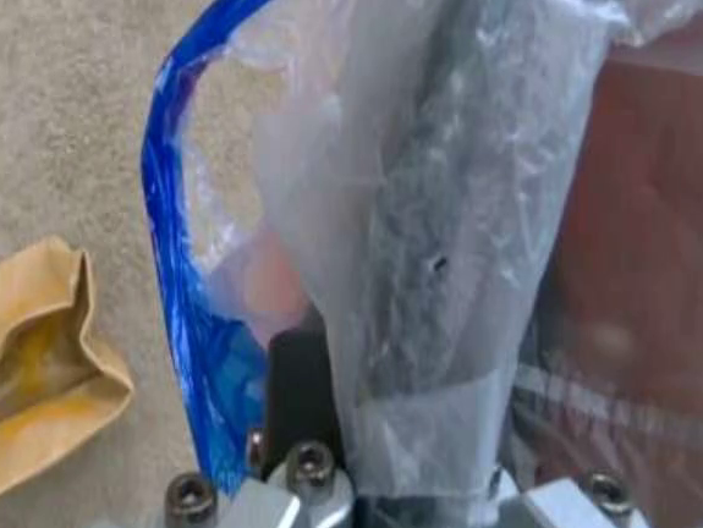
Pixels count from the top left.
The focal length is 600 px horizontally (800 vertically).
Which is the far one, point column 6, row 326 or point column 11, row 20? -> It's point column 11, row 20.
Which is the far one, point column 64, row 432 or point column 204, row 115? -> It's point column 204, row 115.
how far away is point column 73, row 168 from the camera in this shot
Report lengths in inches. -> Close to 16.8 inches.
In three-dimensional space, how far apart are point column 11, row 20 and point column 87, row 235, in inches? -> Estimated: 5.1 inches.
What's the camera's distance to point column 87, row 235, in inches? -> Approximately 16.7 inches.
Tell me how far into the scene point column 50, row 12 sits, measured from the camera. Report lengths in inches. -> Point column 50, row 12 sits about 17.1 inches away.
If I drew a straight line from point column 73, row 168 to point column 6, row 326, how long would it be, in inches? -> Around 4.3 inches.
